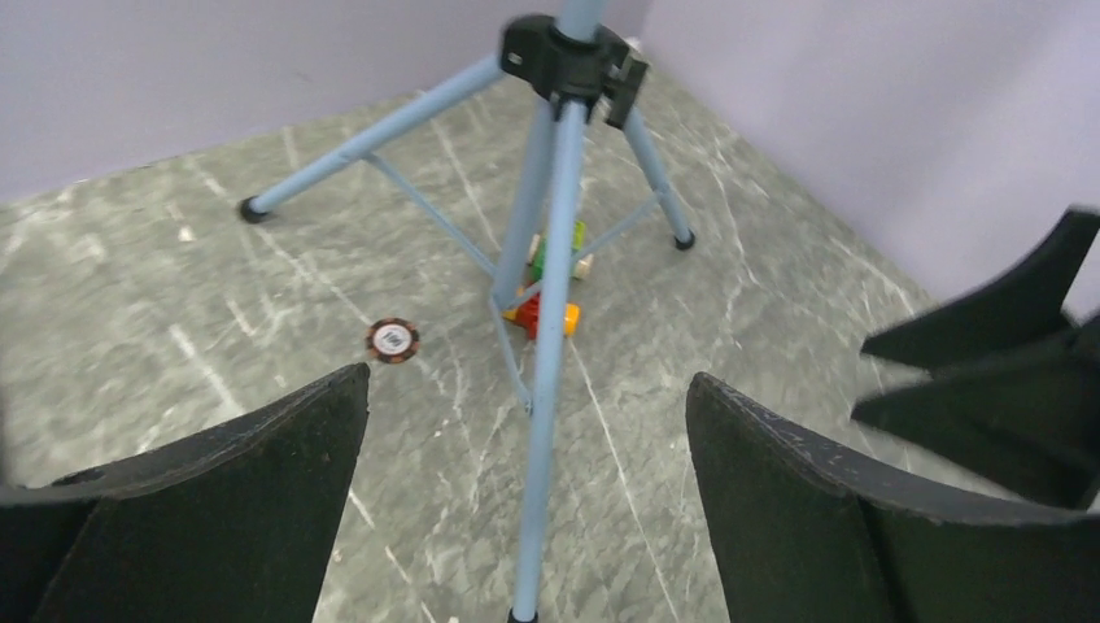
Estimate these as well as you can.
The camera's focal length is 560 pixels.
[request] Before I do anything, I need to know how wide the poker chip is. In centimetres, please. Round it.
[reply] Roughly 4 cm
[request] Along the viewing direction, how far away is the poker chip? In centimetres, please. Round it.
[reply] Roughly 43 cm
